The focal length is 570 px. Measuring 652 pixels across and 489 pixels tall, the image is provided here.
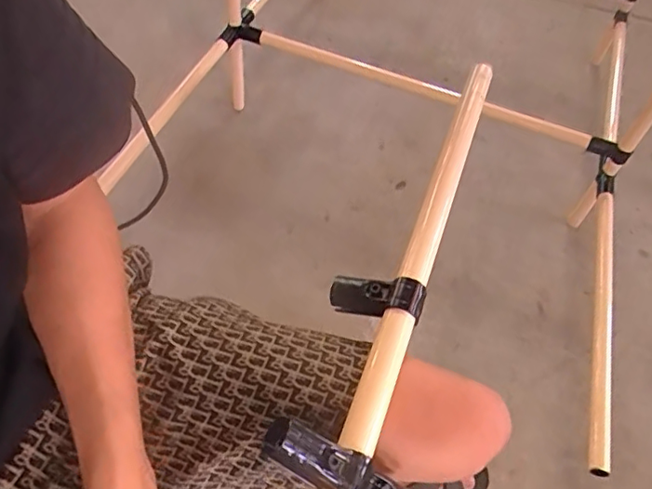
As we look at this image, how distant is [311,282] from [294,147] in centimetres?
34.3

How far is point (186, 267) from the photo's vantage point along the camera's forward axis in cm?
111.9

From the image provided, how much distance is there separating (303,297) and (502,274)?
0.403 m

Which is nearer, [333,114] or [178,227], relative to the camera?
[178,227]

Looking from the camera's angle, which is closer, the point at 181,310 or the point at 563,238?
the point at 181,310

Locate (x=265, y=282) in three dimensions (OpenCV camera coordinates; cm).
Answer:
(-11.9, 7.4, 112.0)

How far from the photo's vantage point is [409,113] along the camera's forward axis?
122.4 centimetres

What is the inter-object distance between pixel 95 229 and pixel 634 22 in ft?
6.142

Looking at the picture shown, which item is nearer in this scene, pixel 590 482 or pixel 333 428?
pixel 333 428

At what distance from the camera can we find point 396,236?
1133 millimetres

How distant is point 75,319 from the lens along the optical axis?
1.276 ft

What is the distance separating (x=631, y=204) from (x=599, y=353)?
1.701 ft

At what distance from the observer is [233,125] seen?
1314mm

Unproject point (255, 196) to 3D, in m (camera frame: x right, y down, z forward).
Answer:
(-0.152, -0.103, 1.218)

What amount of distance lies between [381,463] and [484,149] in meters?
0.873

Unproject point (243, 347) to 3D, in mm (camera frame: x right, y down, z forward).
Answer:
(-68, 85, 469)

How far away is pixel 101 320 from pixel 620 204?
1152mm

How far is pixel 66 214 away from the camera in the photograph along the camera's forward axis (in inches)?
15.34

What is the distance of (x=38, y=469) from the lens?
384 millimetres

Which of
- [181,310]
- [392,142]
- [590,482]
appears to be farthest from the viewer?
[392,142]

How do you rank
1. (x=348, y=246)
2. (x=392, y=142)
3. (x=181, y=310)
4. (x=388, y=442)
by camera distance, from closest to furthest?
(x=388, y=442)
(x=181, y=310)
(x=348, y=246)
(x=392, y=142)

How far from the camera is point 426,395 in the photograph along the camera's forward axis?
0.458 metres

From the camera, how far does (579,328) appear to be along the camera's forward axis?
1.070m
